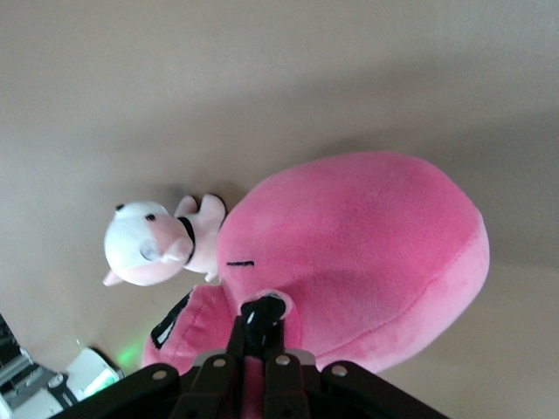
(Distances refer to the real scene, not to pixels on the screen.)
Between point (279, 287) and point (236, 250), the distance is 3.8 centimeters.
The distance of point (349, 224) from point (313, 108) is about 24.7 centimeters.
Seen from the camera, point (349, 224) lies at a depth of 18.5 centimeters.
